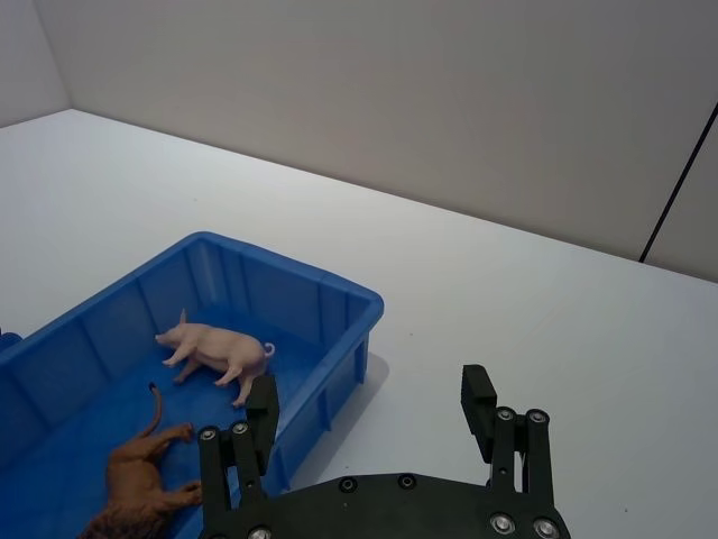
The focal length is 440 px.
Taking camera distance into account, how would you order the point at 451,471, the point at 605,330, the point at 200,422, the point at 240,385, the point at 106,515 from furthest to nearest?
the point at 605,330
the point at 240,385
the point at 200,422
the point at 451,471
the point at 106,515

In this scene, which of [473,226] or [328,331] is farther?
[473,226]

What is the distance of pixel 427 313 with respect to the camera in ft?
1.33

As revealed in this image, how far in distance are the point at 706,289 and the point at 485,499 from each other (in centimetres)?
46.3

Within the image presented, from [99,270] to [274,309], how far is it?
0.716 ft

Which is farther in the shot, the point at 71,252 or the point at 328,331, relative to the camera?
the point at 71,252

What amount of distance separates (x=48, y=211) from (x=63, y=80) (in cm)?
39.4

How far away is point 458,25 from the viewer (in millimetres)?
443

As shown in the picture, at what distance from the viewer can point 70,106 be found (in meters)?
0.81

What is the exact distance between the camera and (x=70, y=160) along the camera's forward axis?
64.6 centimetres

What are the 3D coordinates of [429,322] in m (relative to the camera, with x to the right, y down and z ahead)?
(0.064, 0.047, 0.395)

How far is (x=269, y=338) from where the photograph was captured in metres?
0.37

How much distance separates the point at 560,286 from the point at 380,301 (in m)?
0.23

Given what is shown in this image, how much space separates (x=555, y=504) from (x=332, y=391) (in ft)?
0.51

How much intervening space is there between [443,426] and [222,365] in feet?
0.55

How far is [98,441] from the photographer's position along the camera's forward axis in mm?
290

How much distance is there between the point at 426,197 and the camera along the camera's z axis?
567 millimetres

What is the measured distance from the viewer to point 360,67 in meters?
0.52

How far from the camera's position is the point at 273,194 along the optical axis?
0.57m

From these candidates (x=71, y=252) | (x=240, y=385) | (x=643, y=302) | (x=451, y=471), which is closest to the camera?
(x=451, y=471)

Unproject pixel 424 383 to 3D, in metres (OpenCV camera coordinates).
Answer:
(0.052, 0.087, 0.340)

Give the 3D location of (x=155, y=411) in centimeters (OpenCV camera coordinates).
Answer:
(-14.3, 10.0, 31.0)
